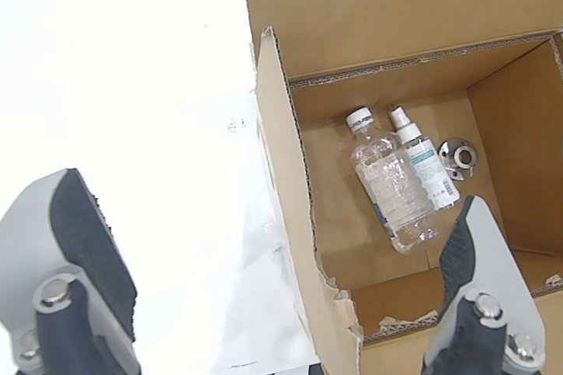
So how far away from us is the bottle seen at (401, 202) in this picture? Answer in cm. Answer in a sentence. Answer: The distance from the camera to the bottle seen at (401, 202) is 45 centimetres.
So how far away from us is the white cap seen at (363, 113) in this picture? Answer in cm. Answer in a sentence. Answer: The distance from the camera to the white cap seen at (363, 113) is 45 centimetres.
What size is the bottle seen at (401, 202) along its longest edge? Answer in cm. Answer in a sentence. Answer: The true length of the bottle seen at (401, 202), not its pixel size, is 18 centimetres.
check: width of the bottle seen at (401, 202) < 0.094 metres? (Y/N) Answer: Y
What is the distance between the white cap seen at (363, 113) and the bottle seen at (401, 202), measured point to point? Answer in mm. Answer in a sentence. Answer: The bottle seen at (401, 202) lies at a distance from the white cap seen at (363, 113) of about 116 millimetres.
